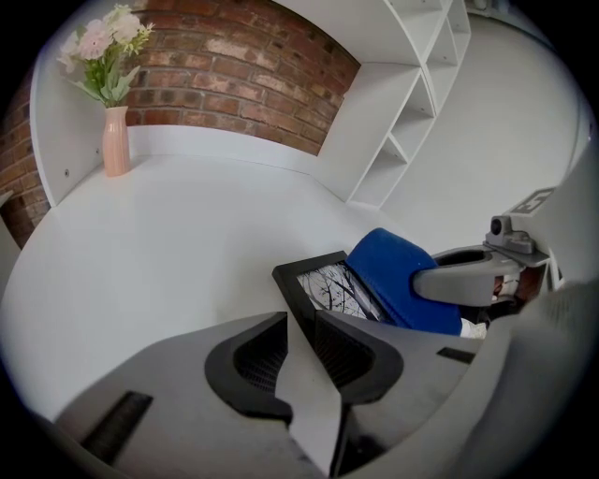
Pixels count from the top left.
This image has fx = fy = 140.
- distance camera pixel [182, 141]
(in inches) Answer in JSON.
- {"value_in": 10.5}
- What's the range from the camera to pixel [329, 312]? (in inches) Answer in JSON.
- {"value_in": 3.9}
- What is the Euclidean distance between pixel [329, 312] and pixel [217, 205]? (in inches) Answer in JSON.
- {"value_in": 7.8}
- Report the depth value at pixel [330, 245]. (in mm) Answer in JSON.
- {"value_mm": 217}
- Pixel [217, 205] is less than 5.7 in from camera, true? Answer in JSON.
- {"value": false}
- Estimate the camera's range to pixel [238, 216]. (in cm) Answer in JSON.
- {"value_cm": 18.6}
